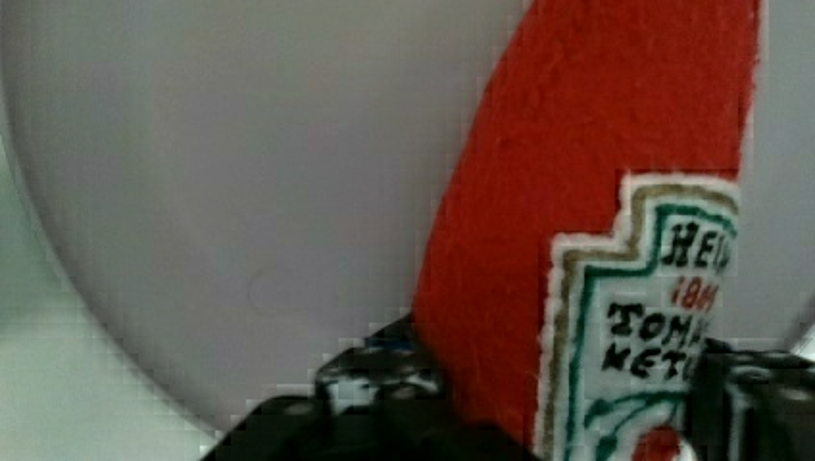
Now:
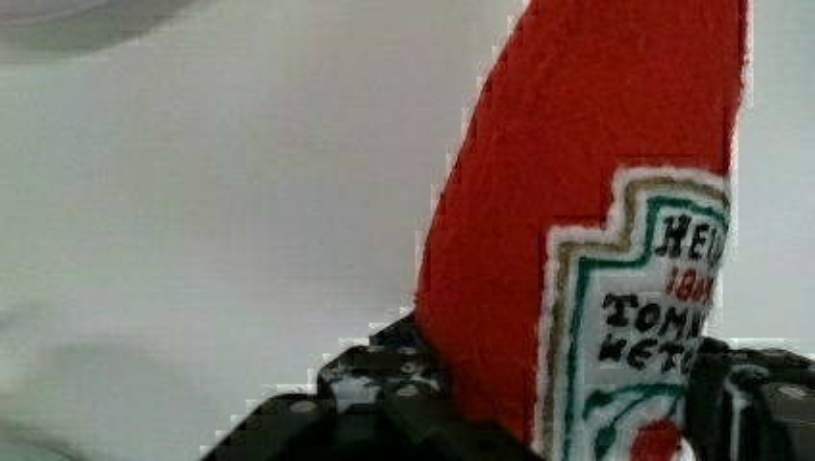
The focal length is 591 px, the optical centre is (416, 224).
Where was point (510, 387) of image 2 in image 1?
moved
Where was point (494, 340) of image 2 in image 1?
moved
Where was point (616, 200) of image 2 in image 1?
moved
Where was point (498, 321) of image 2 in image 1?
moved
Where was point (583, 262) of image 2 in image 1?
moved
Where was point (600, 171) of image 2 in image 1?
moved
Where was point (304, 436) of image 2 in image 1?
on the gripper
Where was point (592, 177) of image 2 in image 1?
moved
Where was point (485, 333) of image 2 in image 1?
moved
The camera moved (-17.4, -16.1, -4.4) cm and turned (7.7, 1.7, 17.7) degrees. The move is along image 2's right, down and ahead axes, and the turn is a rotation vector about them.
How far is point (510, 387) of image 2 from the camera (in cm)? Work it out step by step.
Same point in image 1: it moved, so can't triangulate
Depth ≈ 11.2 cm
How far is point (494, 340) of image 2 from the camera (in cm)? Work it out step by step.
Same point in image 1: it moved, so can't triangulate
Depth ≈ 11.3 cm
